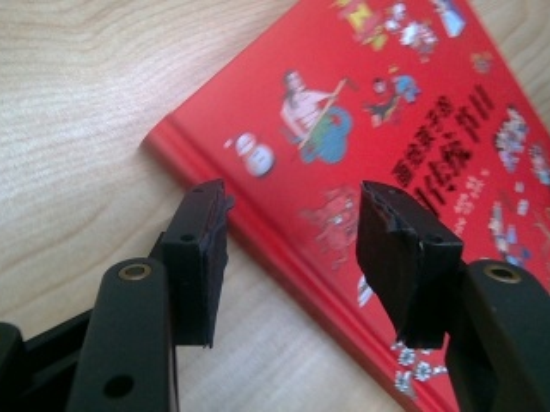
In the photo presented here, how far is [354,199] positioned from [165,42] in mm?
80

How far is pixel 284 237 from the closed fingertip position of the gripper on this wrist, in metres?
0.008

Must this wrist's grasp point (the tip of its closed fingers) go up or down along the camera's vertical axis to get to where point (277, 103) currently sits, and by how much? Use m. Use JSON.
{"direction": "up", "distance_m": 0.034}

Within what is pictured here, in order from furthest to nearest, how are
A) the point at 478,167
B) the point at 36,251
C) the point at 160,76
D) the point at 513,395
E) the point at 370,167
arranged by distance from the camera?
the point at 478,167
the point at 370,167
the point at 160,76
the point at 36,251
the point at 513,395

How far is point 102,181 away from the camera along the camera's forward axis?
3.92 inches

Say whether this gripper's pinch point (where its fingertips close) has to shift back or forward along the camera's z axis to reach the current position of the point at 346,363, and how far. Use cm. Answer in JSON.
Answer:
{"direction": "forward", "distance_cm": 2.2}

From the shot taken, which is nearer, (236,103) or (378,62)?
(236,103)

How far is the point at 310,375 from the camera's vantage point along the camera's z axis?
0.412 feet

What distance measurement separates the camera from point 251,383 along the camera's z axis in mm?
114

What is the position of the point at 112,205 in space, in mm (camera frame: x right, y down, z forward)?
(-45, 0, 100)

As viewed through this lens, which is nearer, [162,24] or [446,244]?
[446,244]

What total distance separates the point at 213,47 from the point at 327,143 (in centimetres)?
4.9

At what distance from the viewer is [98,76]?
0.337ft

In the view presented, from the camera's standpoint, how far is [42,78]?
95 mm

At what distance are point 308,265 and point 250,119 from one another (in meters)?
0.049

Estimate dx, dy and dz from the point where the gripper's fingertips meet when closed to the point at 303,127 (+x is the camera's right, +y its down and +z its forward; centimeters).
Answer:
(0.5, -2.7, 0.8)

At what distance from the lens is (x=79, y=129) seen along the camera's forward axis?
0.322 feet

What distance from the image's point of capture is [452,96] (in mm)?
176

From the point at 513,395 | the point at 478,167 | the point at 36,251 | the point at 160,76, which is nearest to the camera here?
the point at 513,395

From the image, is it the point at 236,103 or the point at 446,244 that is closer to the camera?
the point at 446,244

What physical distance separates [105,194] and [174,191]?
19 mm

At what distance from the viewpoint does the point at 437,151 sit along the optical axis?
16.5cm

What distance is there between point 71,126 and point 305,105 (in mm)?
70

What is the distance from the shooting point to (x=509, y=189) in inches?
7.39

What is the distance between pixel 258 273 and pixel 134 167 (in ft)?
0.166

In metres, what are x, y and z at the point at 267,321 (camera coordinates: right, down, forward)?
(-0.003, 0.037, 0.120)

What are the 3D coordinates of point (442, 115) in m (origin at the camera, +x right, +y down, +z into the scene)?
(0.075, -0.040, 0.170)
